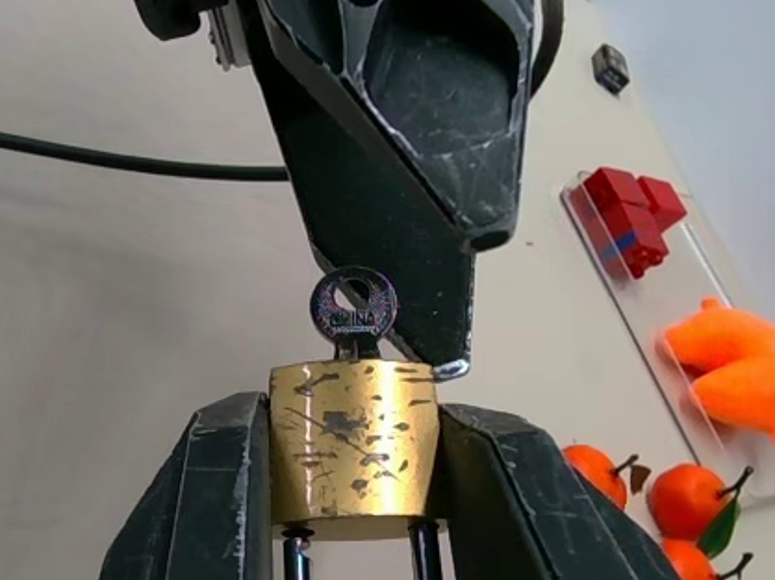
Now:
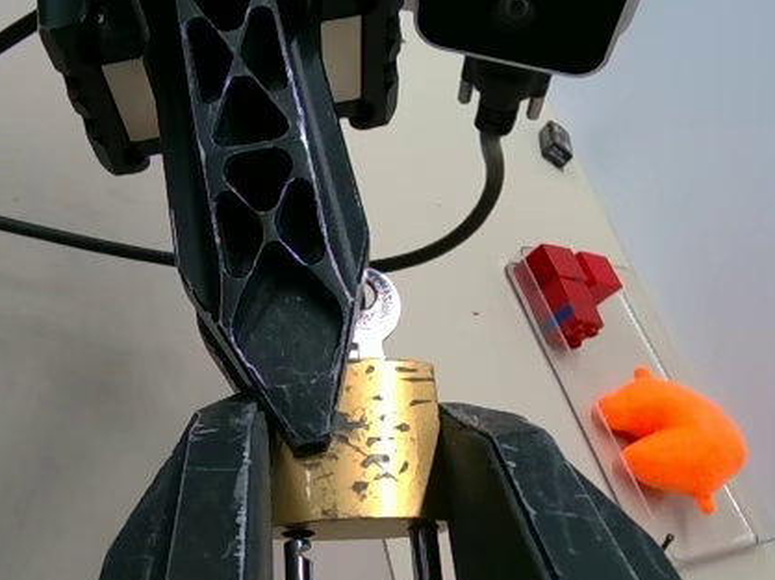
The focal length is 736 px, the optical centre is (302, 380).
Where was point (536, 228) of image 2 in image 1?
[592, 156]
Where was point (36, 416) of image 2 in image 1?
[70, 335]
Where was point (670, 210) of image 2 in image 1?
[737, 133]
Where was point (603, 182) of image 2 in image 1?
[663, 108]
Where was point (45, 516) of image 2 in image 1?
[82, 437]
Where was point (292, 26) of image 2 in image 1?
out of view
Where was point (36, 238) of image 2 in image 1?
[65, 152]
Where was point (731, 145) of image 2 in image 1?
out of view
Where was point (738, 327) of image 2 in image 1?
out of view
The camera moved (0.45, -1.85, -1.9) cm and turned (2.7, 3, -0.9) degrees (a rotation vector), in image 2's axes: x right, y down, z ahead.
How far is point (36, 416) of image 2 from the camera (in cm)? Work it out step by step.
Match in image 1: (70, 335)
Lens distortion: small
Corrected for the turn = (70, 335) rotated by (-2.7, -3, 0.9) degrees = (28, 365)
Disparity in y = 365 - 416 = -51 px
Pixels from centre = 365 - 380 = -15 px
Depth = (focal length · move down - pixels from centre · move ahead) / disparity = (736 · (-1.85) - (-15) · (-1.9)) / (-51) = (-1361.6 - 28.5) / (-51) = -1390.1 / (-51) = 27.3 cm
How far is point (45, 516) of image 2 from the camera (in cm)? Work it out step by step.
Match in image 1: (82, 437)
Lens distortion: small
Corrected for the turn = (82, 437) rotated by (-2.7, -3, 0.9) degrees = (37, 469)
Disparity in y = 469 - 516 = -47 px
Pixels from centre = 469 - 380 = 89 px
Depth = (focal length · move down - pixels from centre · move ahead) / disparity = (736 · (-1.85) - 89 · (-1.9)) / (-47) = (-1361.6 - (-169.1)) / (-47) = -1192.5 / (-47) = 25.4 cm
